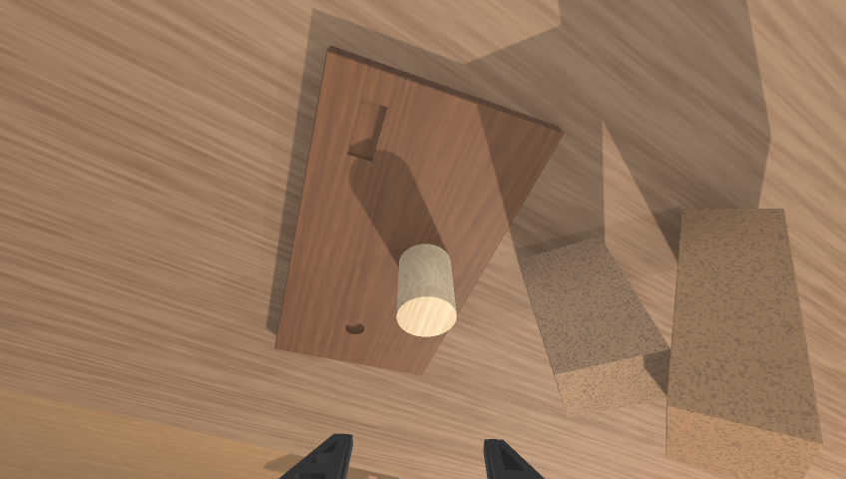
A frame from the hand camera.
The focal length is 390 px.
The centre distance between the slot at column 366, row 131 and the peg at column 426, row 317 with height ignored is 8.7 cm.
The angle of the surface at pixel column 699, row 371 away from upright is 0°.
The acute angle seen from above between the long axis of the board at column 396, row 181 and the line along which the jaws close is 72°.
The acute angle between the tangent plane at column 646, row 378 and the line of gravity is 90°.
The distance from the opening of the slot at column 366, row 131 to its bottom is 0.3 cm.
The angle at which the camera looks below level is 52°.
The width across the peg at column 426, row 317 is 3.1 cm.
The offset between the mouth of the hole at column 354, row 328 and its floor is 0.4 cm.
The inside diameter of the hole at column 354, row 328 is 1.3 cm.
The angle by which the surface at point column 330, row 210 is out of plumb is 90°.
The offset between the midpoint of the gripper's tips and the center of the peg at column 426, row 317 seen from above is 4.2 cm.
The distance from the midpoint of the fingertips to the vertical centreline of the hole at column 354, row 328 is 10.9 cm.
